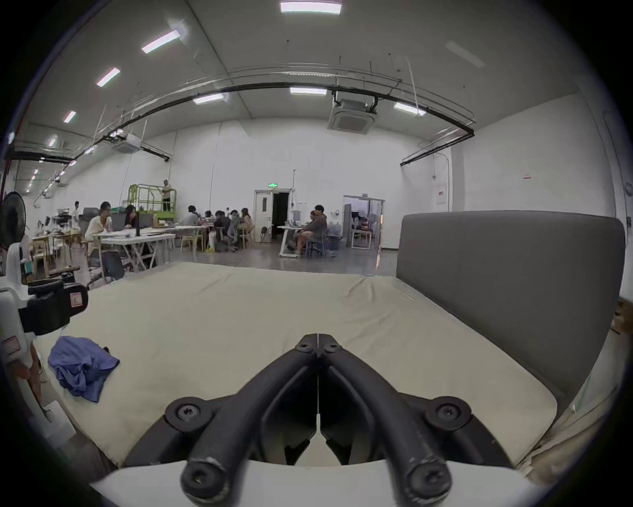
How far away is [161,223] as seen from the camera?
224.4cm

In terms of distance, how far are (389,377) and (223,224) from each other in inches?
195.09

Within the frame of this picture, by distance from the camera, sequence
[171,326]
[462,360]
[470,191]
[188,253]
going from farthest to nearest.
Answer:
[470,191] → [188,253] → [171,326] → [462,360]

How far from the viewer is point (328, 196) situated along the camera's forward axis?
6.931 m

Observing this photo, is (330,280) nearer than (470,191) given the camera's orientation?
Yes

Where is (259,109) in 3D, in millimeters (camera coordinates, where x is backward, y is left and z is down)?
(-5603, 2171, -5512)

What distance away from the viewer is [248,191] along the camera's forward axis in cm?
671.2

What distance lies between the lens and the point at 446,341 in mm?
535

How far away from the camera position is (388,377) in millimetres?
405

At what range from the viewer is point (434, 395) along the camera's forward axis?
0.312 meters

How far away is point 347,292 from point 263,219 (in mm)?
6557

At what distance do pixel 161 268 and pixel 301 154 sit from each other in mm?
6778

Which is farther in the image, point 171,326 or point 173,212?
point 173,212

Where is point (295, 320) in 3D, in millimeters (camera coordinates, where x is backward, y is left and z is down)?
(-696, 83, 259)

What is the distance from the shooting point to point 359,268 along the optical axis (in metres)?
4.057

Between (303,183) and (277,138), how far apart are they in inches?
85.77

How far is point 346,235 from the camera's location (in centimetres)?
722.7
